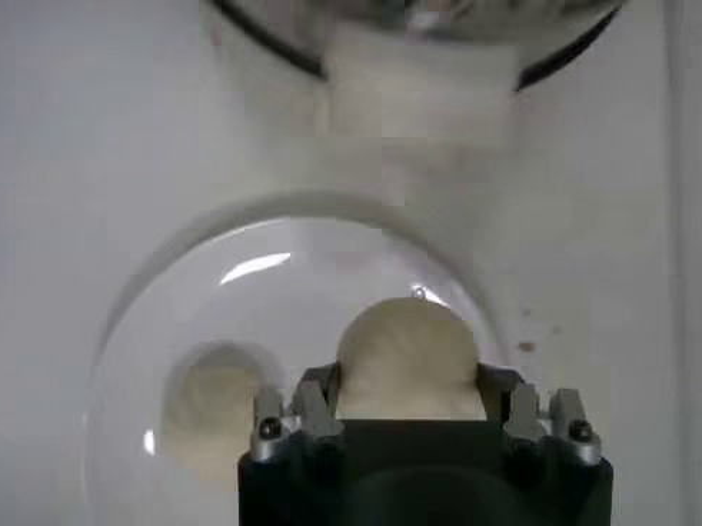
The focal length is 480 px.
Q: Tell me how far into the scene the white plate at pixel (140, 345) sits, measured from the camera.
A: About 13.8 in
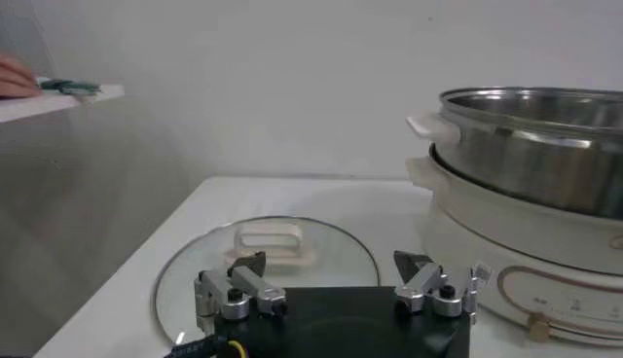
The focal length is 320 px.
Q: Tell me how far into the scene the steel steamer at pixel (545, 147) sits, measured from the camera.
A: About 10.6 in
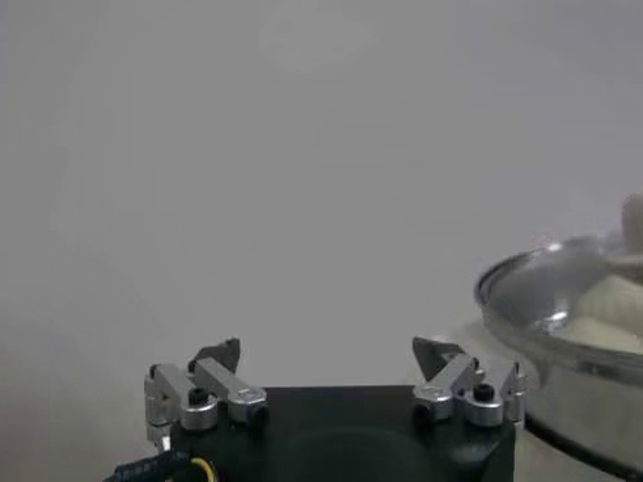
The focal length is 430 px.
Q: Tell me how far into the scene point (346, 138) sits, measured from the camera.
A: About 22.7 in
